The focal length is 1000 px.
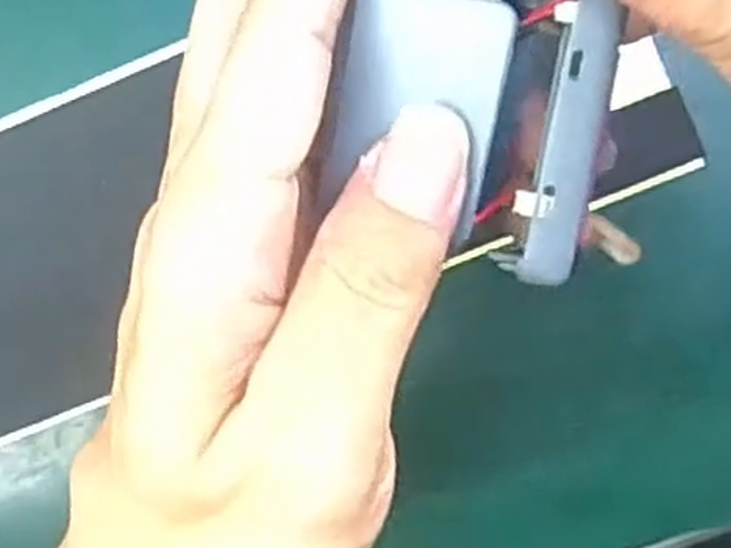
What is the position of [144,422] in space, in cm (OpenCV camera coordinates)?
(-4.1, 2.7, 18.2)

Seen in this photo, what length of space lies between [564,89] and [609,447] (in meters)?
0.207

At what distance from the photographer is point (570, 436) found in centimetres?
36.9

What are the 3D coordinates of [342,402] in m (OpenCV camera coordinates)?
(-0.005, 0.022, 0.177)

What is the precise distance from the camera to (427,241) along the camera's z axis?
0.611ft

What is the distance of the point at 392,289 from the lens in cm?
18.2

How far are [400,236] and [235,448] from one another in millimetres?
48

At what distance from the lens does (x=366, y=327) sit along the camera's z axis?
17.9cm

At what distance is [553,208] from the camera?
193 millimetres

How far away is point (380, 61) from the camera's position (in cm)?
19.7

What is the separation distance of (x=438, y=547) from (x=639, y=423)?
0.080 metres

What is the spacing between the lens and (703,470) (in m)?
0.364

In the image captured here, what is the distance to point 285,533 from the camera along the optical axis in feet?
0.592

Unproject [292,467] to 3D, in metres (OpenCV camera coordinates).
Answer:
(-0.013, 0.033, 0.175)

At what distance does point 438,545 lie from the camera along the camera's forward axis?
36.6cm
